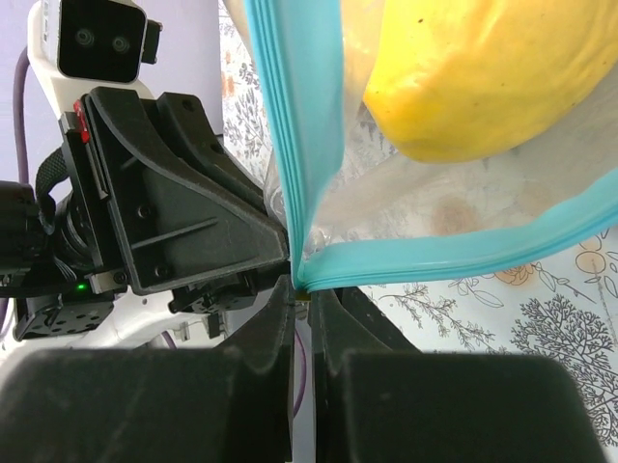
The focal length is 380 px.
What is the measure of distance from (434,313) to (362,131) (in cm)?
15.2

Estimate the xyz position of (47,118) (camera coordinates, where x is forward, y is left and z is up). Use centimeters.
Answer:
(52.5, 36.6, 16.5)

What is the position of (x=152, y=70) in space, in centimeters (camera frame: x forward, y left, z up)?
(55.8, 23.3, 24.5)

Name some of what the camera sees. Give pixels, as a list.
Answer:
- light blue zipper strip [311,125]

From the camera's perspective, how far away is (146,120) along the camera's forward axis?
17.7cm

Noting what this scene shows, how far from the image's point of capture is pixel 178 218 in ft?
0.56

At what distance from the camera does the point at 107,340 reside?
0.41 metres

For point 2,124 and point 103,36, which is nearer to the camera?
point 103,36

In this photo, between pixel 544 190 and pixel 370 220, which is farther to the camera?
pixel 370 220

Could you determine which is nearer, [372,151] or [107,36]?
[107,36]

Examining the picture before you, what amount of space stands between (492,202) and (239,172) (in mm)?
143

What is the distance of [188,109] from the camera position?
0.20m

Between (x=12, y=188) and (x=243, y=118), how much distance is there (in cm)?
35.5

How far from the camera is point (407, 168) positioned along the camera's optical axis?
271mm

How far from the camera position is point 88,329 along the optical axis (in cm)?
31.2

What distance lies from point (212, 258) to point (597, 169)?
17.5cm

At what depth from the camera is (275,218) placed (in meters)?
0.15

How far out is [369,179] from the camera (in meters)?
0.31
